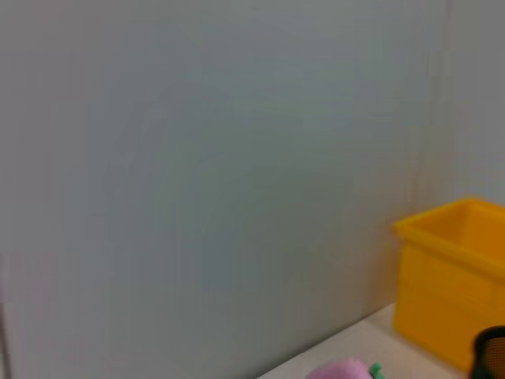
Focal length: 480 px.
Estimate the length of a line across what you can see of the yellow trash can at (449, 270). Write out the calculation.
Physical span ≈ 15.5 cm
Endpoints: (449, 204), (449, 362)
Span in pixels = 362 - 204 = 158 px
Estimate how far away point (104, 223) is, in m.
0.27
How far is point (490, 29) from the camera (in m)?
0.51
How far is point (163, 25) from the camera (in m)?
0.26
